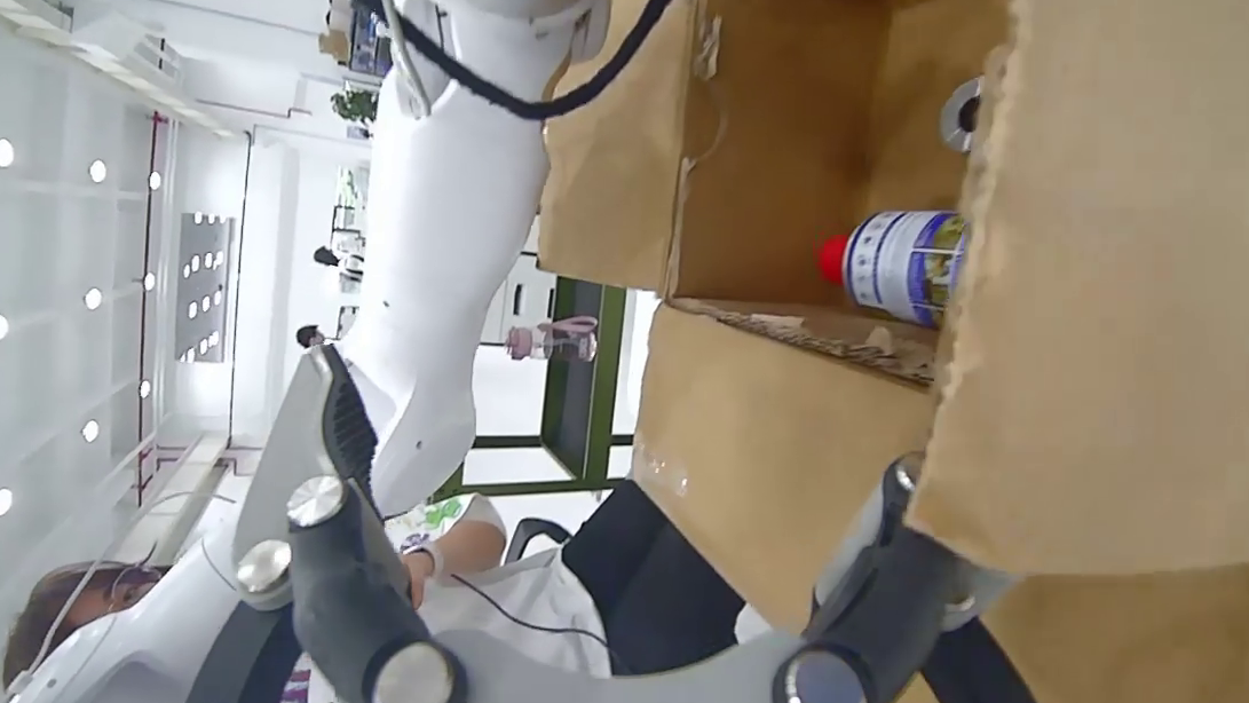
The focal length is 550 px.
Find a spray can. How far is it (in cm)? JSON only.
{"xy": [901, 261], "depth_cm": 29.0}
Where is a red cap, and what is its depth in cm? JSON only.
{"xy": [835, 245], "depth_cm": 35.9}
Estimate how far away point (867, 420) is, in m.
0.197
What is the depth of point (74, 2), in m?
4.270
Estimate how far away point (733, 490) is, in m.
0.264
